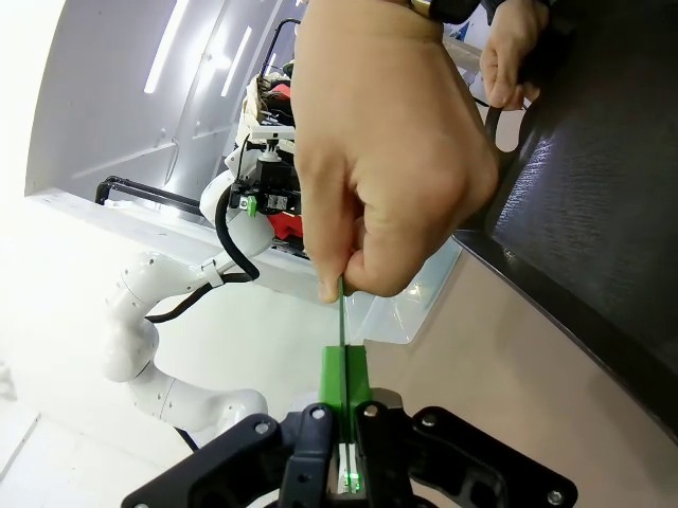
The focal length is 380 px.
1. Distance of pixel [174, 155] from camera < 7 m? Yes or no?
Yes.
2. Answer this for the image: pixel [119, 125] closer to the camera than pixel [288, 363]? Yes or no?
No.
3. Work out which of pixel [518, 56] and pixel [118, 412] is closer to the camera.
pixel [518, 56]
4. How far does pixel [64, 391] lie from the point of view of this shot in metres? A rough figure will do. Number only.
2.0
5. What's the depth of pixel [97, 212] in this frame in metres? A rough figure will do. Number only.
1.7
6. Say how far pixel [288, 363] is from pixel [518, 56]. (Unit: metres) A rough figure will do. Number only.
1.8
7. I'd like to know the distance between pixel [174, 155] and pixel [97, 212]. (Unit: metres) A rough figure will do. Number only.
2.1
